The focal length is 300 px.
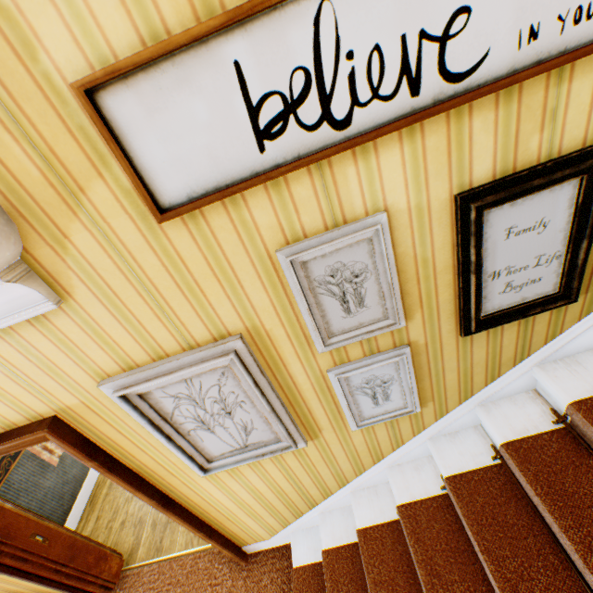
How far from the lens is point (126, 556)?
3.24 m

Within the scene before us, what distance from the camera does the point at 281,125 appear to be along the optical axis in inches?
36.1

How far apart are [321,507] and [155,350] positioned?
6.79 feet

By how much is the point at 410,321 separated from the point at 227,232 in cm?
96

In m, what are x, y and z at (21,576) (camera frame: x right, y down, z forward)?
(-2.29, 2.34, 2.47)

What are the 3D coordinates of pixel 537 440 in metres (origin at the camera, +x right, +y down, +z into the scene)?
(1.33, 0.80, 1.64)

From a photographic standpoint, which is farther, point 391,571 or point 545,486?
point 391,571

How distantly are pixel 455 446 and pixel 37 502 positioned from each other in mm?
4494

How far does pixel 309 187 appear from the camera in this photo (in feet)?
3.47

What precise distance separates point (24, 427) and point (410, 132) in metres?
2.27

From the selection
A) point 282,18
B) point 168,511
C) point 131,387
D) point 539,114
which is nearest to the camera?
point 282,18

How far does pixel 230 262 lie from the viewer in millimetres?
1187

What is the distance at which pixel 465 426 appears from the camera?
203cm

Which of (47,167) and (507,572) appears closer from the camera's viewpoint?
(47,167)

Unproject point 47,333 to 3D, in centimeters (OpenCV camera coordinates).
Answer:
(-108, 16, 128)

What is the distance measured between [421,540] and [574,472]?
946mm

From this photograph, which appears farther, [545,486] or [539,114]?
[545,486]

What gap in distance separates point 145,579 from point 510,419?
12.3 feet

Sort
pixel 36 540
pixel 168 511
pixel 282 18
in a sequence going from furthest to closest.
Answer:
1. pixel 36 540
2. pixel 168 511
3. pixel 282 18

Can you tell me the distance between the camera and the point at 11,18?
753mm

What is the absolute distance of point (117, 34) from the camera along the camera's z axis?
0.79 metres

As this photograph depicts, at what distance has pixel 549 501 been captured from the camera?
56.3 inches

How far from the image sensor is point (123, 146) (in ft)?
2.97
